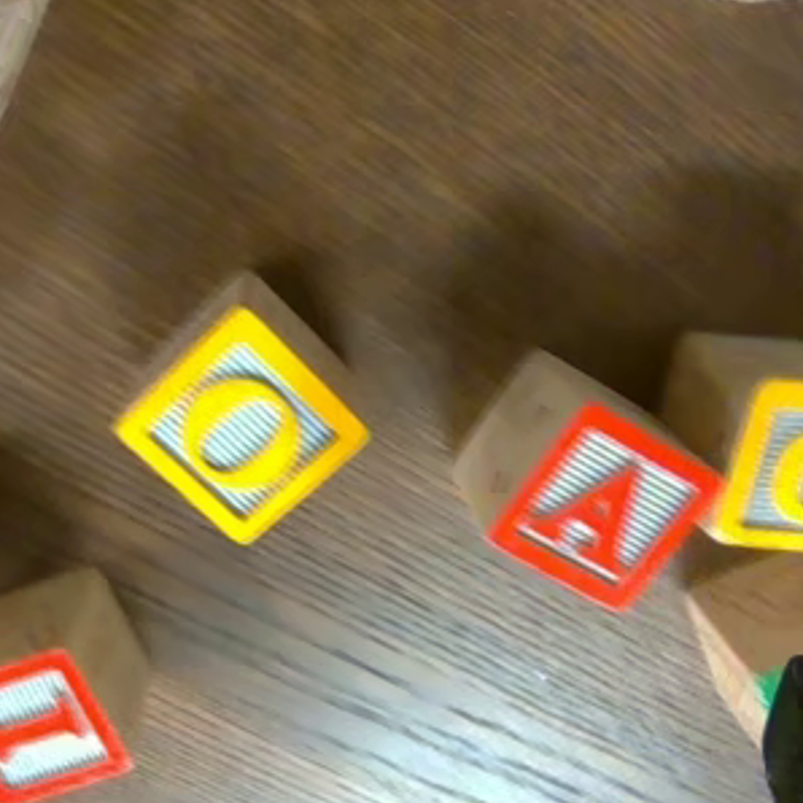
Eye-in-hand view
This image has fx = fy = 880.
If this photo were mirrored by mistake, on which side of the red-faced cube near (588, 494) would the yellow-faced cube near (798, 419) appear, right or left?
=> Left.
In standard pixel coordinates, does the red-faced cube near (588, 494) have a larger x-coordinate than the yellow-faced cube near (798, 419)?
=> No.
